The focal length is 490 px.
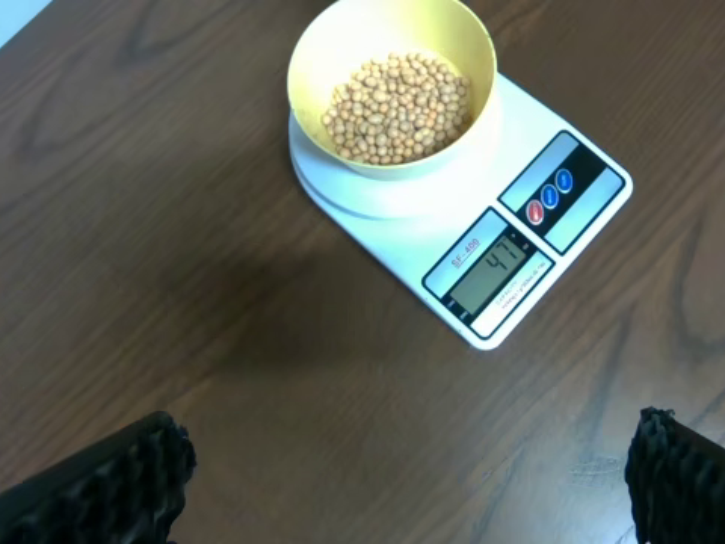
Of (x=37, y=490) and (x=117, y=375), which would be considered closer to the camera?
(x=37, y=490)

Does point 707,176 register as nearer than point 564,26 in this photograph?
Yes

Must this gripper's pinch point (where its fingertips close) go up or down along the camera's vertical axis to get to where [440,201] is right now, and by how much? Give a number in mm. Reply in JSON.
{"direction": "up", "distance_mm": 78}

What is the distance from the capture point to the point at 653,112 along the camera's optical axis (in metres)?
0.326

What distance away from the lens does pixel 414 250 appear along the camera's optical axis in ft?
1.019

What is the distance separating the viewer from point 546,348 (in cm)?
30.0

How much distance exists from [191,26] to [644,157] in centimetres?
37.3

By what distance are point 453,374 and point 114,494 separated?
24.6cm

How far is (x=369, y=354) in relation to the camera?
321mm

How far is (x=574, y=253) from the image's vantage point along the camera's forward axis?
299 millimetres

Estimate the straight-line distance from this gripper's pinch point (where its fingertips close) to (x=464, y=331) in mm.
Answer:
209

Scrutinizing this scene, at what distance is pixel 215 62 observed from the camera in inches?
16.05

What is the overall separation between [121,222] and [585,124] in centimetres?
34.7

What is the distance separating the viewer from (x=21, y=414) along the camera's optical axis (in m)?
0.358

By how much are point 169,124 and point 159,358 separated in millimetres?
182

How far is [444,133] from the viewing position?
300 millimetres

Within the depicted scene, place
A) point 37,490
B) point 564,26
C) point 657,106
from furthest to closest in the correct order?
1. point 564,26
2. point 657,106
3. point 37,490

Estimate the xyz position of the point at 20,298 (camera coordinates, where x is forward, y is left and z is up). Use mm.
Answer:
(383, 249, -19)

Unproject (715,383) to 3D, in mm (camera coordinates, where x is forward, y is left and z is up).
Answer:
(275, -214, -68)

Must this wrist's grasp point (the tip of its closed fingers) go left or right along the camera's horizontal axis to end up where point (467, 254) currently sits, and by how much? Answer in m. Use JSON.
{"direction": "right", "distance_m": 0.058}

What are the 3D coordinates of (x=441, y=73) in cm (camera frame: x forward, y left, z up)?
(31.4, -5.2, 12.9)

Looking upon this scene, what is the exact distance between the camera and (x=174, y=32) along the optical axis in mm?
424

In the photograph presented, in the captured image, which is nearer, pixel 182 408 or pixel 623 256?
pixel 623 256

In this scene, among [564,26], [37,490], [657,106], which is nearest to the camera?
[37,490]

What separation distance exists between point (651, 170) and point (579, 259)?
8.3 cm

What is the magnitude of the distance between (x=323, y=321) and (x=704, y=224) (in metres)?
0.260

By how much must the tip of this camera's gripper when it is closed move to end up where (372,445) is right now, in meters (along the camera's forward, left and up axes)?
(0.211, 0.002, -0.074)
